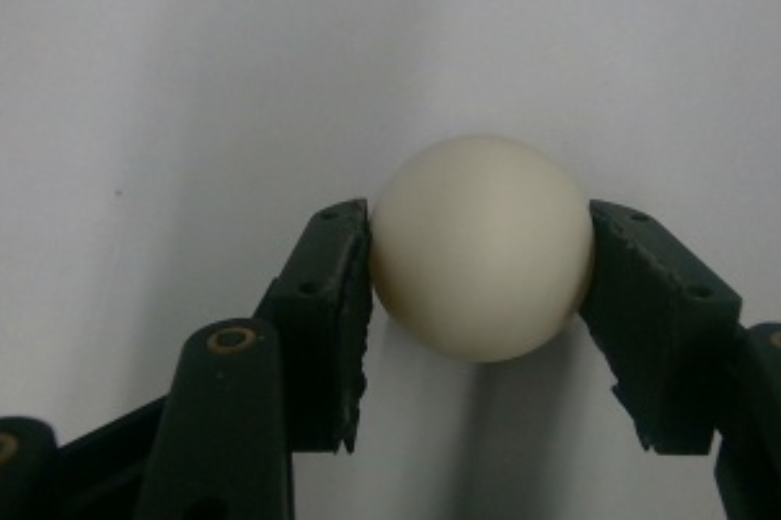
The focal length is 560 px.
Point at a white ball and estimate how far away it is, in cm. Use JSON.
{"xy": [479, 257], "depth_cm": 7.5}
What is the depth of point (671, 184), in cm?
12.2
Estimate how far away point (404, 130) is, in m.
0.13
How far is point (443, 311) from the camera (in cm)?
7.7
